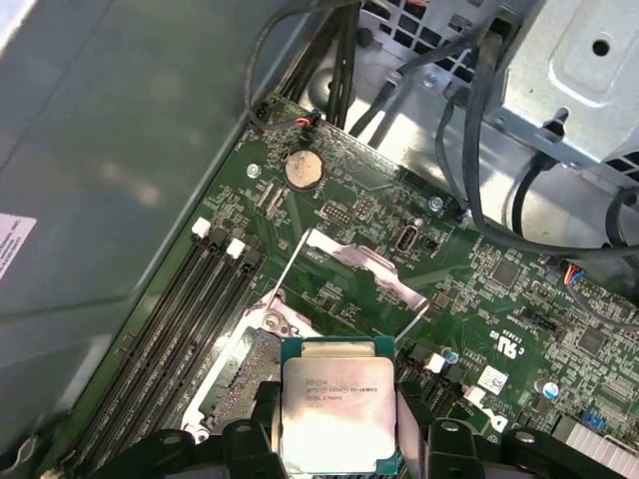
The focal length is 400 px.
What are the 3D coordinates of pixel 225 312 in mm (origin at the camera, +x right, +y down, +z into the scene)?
(-49, 37, 212)

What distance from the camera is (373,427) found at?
0.493 feet

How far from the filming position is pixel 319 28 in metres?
0.237

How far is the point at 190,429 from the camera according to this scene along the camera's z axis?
0.678ft

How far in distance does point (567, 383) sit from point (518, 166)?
0.123 meters

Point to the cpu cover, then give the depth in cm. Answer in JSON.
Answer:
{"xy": [364, 267], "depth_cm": 21.4}

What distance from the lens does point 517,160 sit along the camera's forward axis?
0.753ft

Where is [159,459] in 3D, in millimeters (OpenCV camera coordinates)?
(-39, 53, 97)

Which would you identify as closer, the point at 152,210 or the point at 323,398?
the point at 323,398

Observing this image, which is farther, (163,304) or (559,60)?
(163,304)

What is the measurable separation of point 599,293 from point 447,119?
12.8cm

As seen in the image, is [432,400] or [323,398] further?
[432,400]

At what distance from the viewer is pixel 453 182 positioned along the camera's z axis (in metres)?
0.225

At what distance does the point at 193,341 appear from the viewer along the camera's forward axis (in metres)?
0.212

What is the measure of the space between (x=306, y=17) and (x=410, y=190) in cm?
10.9

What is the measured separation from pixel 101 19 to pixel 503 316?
0.214m

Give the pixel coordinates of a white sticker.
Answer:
[12, 244]

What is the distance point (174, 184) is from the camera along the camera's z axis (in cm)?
18.3

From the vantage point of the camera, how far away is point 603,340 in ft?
0.691
